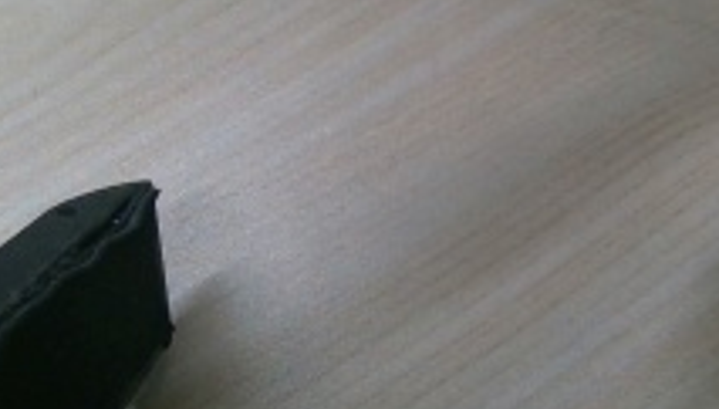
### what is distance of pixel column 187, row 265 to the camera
4.4 in

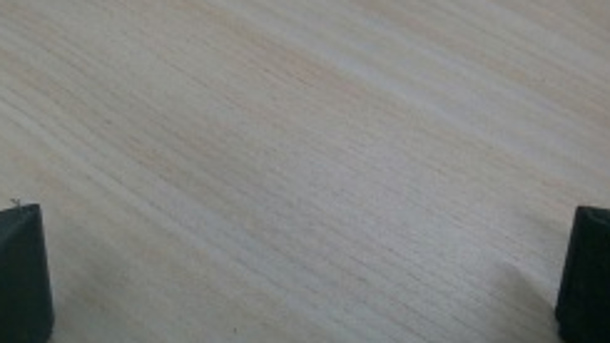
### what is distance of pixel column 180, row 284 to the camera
3.9 in

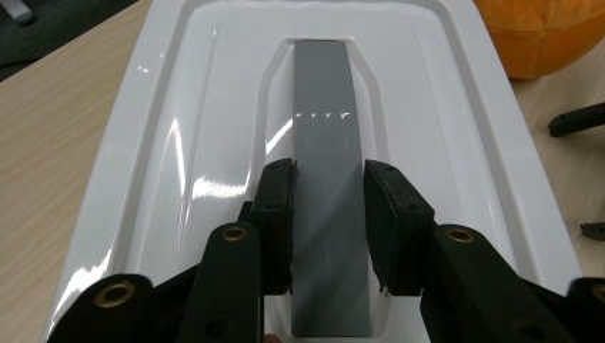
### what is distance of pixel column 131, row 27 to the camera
13.3 in

